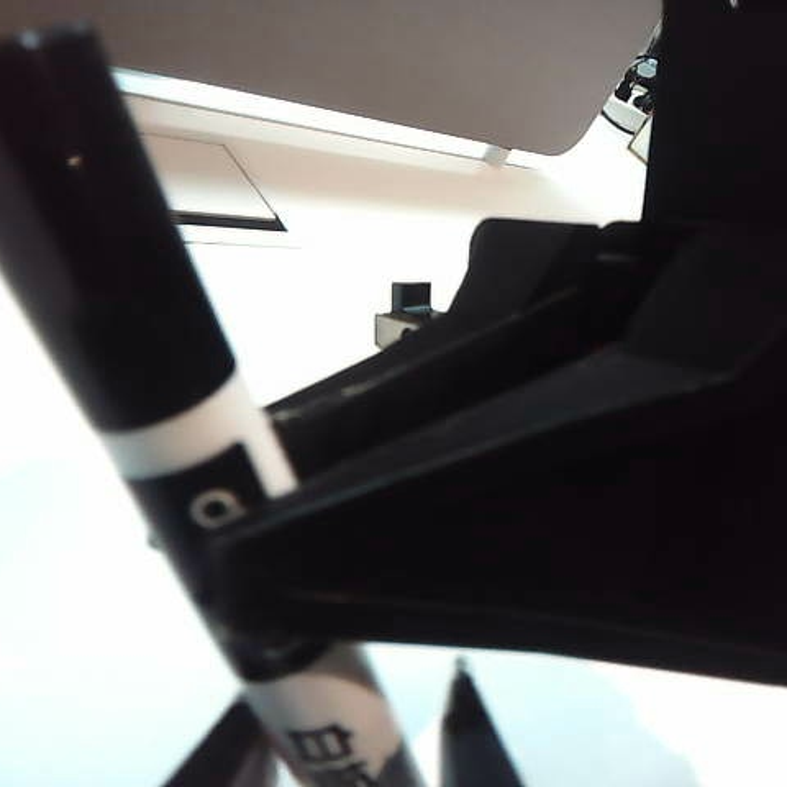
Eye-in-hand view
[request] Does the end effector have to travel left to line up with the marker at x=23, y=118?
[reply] Yes
